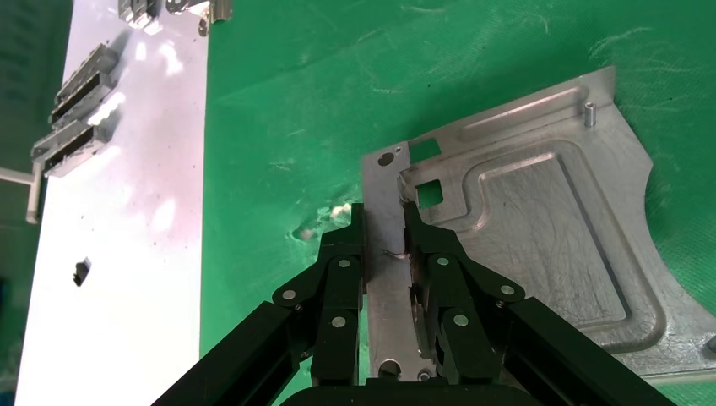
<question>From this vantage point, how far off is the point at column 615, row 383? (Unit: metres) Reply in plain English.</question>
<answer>About 0.079 m.</answer>
